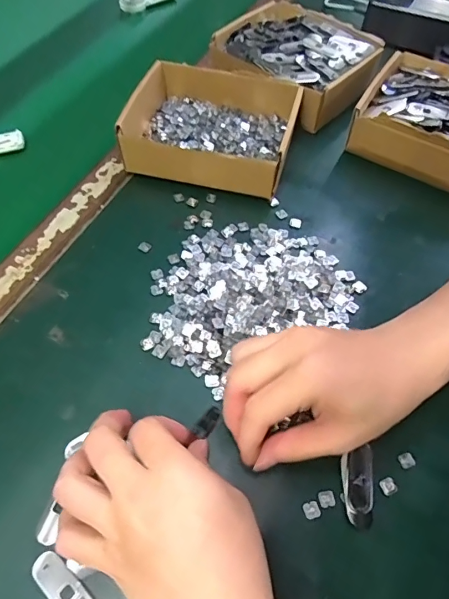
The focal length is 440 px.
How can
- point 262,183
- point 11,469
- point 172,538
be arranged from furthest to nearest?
point 262,183, point 11,469, point 172,538

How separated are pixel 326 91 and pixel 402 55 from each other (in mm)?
120

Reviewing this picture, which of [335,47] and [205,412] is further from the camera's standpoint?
[335,47]

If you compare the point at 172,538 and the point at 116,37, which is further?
the point at 116,37

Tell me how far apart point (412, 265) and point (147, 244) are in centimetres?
25.6

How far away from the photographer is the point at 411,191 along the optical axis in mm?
473

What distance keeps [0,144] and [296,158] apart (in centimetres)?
33.1

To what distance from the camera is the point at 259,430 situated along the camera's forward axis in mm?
268

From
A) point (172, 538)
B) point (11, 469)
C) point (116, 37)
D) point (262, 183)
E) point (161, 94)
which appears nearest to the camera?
point (172, 538)

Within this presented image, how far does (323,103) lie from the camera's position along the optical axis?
480 millimetres

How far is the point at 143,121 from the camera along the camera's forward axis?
1.594ft

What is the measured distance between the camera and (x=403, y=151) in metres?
0.455

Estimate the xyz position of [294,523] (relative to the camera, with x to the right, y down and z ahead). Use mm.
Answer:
(47, 151, 295)

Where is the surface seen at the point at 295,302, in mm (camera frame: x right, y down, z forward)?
(62, 3, 384)

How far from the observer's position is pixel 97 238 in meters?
0.422

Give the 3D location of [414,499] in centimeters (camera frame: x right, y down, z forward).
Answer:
(13.2, 13.9, 30.5)

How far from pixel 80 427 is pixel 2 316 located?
0.125 m

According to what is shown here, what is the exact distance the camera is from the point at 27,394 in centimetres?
33.8

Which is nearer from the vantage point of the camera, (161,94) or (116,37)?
(161,94)

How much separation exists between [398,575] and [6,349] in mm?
328

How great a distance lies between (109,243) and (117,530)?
0.261 meters

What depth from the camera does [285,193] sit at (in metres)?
0.456

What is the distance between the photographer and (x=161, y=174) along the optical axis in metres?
0.453
